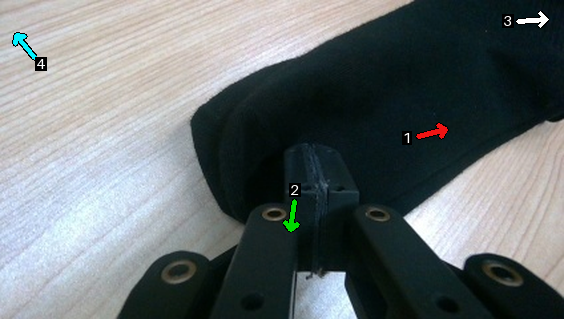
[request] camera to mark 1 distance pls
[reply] 5.2 inches
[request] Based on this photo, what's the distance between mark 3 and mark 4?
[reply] 10.3 inches
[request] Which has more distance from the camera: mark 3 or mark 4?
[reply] mark 3
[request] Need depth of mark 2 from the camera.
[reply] 2.6 inches
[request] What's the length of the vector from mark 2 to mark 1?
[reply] 4.1 inches
